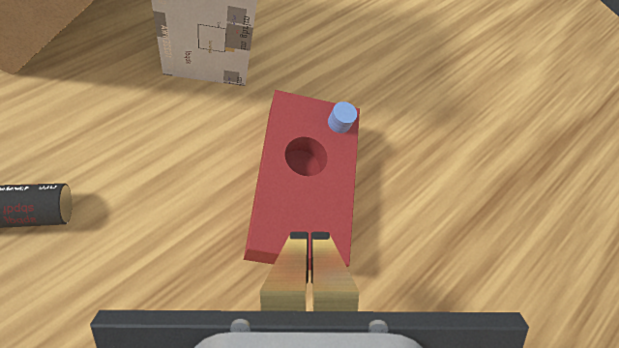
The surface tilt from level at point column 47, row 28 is 90°.
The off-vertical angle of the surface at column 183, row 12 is 0°.
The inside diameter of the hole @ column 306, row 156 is 0.025 meters.
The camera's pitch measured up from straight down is 27°.
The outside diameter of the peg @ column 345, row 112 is 0.014 meters.
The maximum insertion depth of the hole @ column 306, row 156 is 0.017 meters.
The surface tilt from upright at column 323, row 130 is 89°.
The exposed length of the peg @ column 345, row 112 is 0.012 meters.
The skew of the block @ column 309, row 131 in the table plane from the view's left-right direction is 84°.
